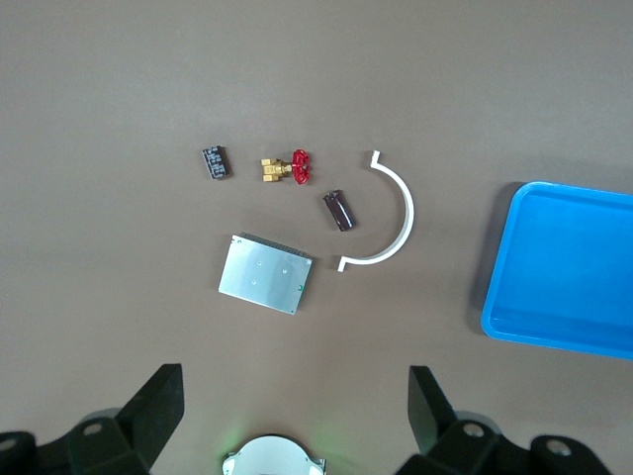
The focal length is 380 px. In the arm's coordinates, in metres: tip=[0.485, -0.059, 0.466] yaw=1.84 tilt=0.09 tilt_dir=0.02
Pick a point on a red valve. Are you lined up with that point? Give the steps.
Red valve: pixel (300, 157)
Going straight down, the gripper lands at: (320, 227)
Offset right in the picture ~ -0.027 m
Offset up in the picture ~ 0.111 m
Picture right, in the arm's axes = (cos(yaw), sin(yaw)) = (cos(1.84), sin(1.84)) = (-0.266, 0.964)
Picture up, in the arm's axes = (-sin(yaw), cos(yaw)) = (-0.964, -0.266)
Move = offset right * picture right + offset up * picture up = -0.027 * (-0.266, 0.964) + 0.111 * (-0.964, -0.266) = (-0.100, -0.056) m
Goal = tip + move = (0.485, -0.059) + (-0.100, -0.056) = (0.385, -0.115) m
Distance to move = sqrt((-0.100)**2 + (-0.056)**2) = 0.115 m
Lined up (within 0.02 m)? 0.115 >= 0.02, so no
